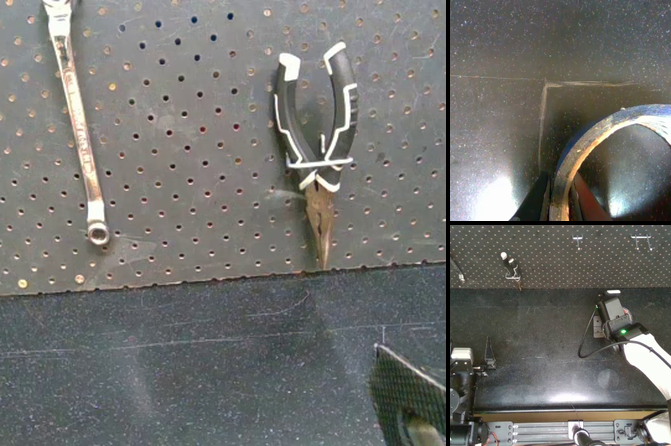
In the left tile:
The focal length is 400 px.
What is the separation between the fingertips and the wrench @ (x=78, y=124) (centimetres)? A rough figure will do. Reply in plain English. About 24 cm from the wrench @ (x=78, y=124).
